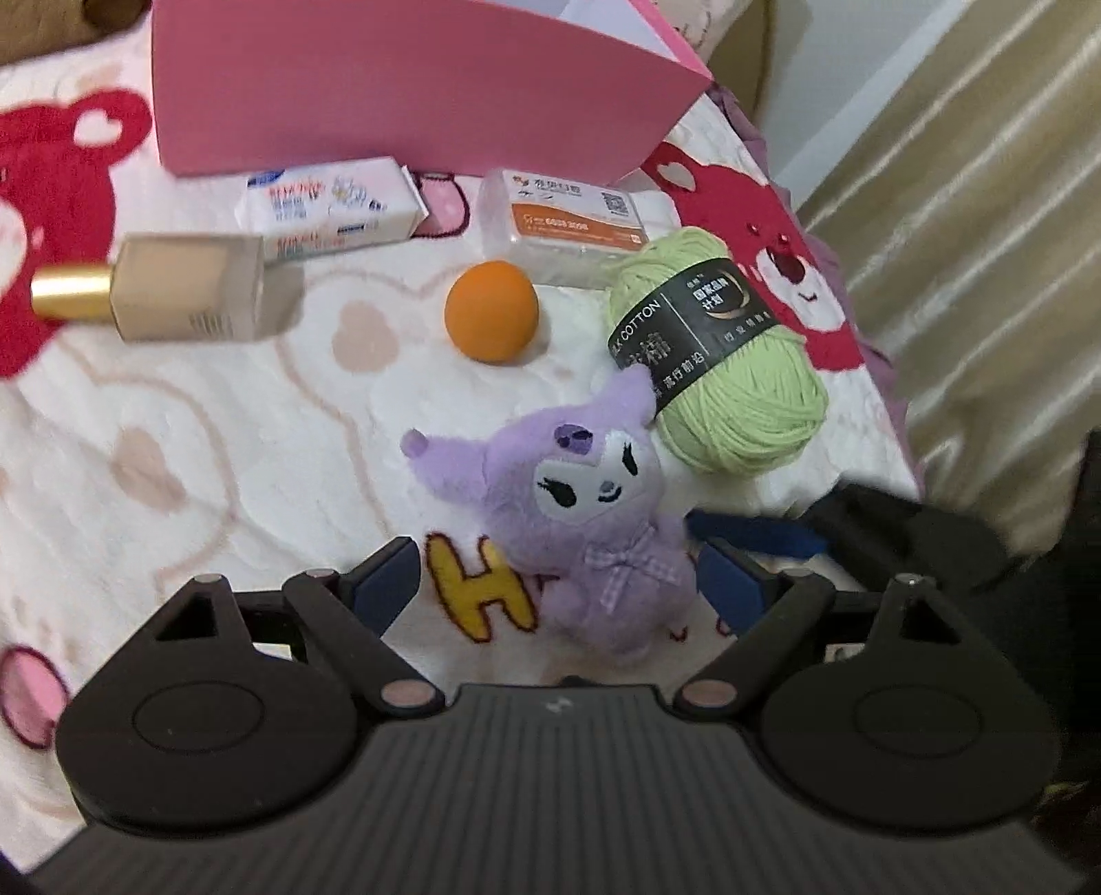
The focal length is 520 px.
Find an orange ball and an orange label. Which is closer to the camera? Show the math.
Orange ball: pixel (493, 310), depth ~ 19.5 cm
Orange label: pixel (570, 220), depth ~ 24.0 cm
Depths: 19.5 < 24.0
Closer to the camera: orange ball
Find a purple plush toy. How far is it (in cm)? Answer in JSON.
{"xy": [591, 530], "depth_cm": 16.6}
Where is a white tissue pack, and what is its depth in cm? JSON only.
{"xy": [330, 206], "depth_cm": 19.0}
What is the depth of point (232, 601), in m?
0.078
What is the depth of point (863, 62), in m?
0.662
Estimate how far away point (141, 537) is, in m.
0.123
